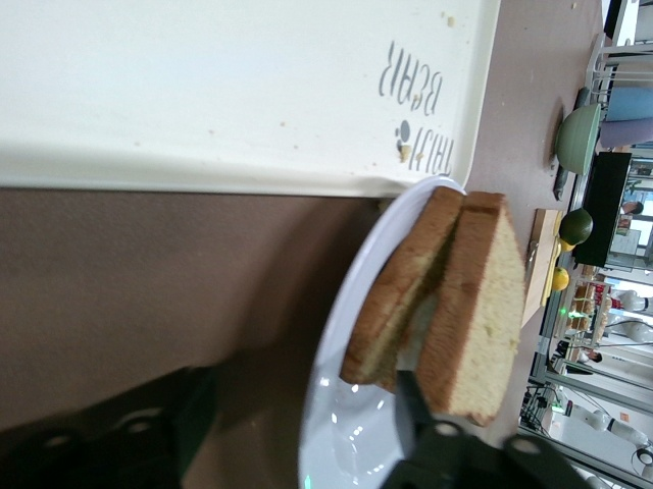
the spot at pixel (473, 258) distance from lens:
19.2 centimetres
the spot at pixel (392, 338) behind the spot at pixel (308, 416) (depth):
4.4 centimetres
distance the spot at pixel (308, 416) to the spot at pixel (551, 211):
78.8 centimetres
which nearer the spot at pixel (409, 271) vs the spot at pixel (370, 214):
The spot at pixel (409, 271)
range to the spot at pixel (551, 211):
78.9 centimetres
